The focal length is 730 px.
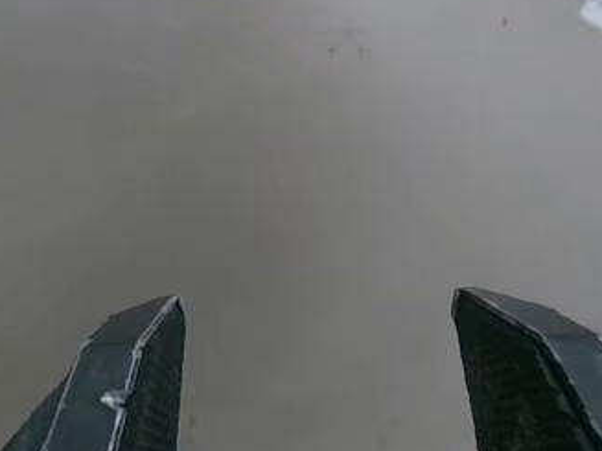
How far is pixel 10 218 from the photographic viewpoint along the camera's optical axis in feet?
0.58

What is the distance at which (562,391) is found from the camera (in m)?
0.07

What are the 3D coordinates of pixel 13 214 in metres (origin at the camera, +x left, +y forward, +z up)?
(0.072, 0.177, 0.003)

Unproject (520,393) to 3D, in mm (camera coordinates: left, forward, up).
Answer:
(-24, 81, -18)

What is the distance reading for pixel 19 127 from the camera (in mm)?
193

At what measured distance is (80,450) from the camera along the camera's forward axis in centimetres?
6.5

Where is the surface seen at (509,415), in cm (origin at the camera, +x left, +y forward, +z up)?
(-2.4, 8.4, -2.2)

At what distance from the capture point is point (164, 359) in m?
0.09

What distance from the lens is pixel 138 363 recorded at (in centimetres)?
7.5

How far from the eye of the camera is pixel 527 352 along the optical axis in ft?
0.26

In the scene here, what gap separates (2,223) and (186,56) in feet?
0.25

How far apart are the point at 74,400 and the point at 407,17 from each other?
7.63 inches

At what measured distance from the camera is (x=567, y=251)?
7.66 inches

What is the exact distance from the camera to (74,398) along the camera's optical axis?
0.07 meters
